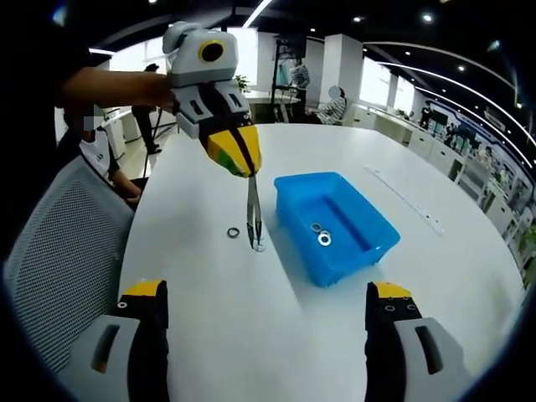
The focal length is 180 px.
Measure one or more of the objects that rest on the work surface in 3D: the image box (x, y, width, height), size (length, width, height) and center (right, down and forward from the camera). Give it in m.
1. blue plastic bin: [275, 173, 125, 114]; [0.174, 0.128, 0.053]; [0.090, 0.028, 0.236] m

